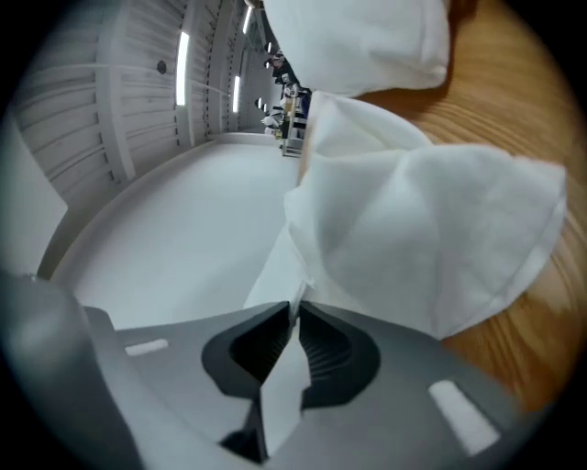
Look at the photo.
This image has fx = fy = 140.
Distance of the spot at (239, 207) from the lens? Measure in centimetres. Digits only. 123.8
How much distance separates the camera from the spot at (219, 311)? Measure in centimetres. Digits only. 58.8
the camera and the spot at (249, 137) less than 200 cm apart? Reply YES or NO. NO
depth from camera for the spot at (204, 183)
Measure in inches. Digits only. 59.0
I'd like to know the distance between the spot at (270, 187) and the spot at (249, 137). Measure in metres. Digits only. 3.065
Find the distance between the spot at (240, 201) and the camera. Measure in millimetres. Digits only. 1311
